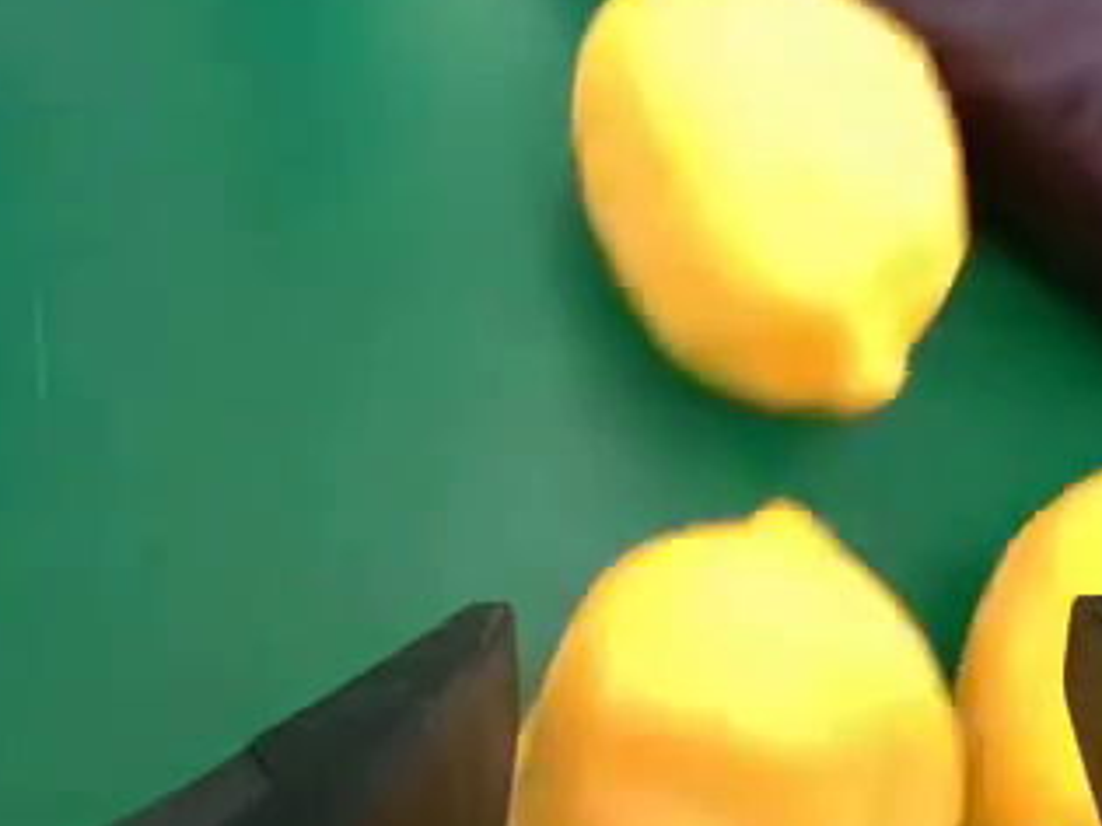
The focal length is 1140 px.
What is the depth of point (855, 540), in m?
0.18
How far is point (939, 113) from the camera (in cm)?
16.0
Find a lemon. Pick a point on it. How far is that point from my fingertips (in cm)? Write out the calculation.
Where the fingertips would meet: pixel (778, 663), depth ≈ 10.9 cm
Lemon: pixel (760, 113), depth ≈ 14.5 cm
Forward = object depth - fingertip depth = 14.5 - 10.9 = 3.6 cm
Right of the fingertips ≈ 0.1 cm
Down from the fingertips ≈ -6.4 cm
Distance = √(forward² + right² + down²) = √(3.6² + 0.1² + (-6.4)²) = 7.3 cm
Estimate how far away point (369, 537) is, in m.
0.16
